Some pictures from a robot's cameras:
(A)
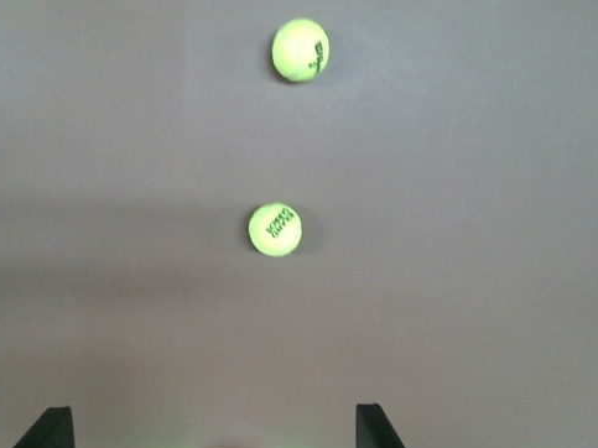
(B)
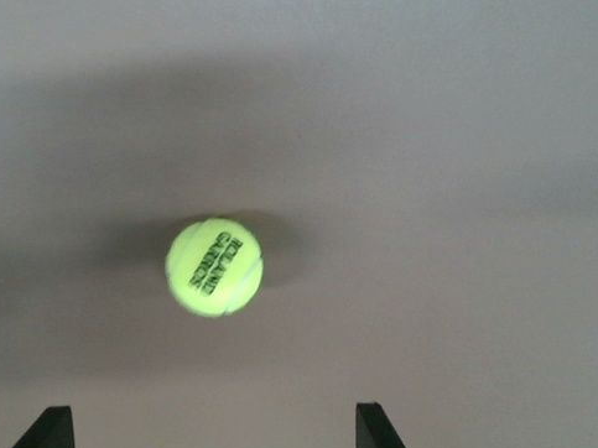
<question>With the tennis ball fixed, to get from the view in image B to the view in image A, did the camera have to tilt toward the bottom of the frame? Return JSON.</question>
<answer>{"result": "yes"}</answer>
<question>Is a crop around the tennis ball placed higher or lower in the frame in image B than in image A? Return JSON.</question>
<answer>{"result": "lower"}</answer>
